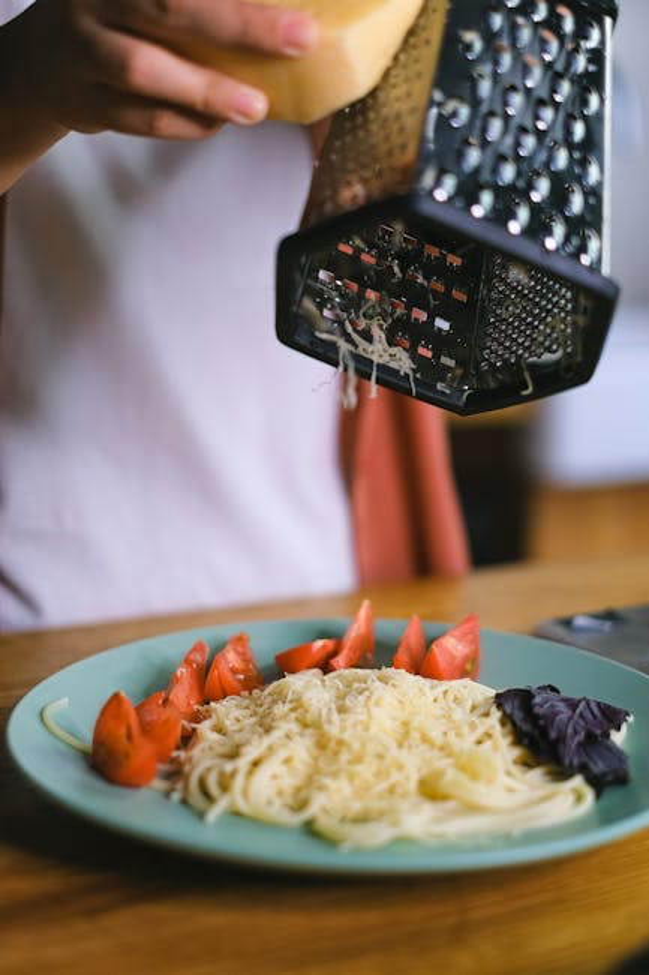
Operator: is the purple basil leaf at pixel (568,732) further away than 300 mm from cam
Write 1 for yes and 0 for no.
Robot: 1
Operator: Please report the distance between the lens and the spaghetti. A rough figure will do. Reply in plain English.
Robot: The photo places the spaghetti at a depth of 673 mm.
Operator: What's the z-distance of the tomato wedge at pixel (122,744) from the camera? A rough figure will do. Reply in plain English.
Robot: The tomato wedge at pixel (122,744) sits 675 mm from the camera.
Operator: Say the depth of the spot at pixel (444,87). A rough figure will do. Reply in plain English.
Robot: The depth of the spot at pixel (444,87) is 628 mm.
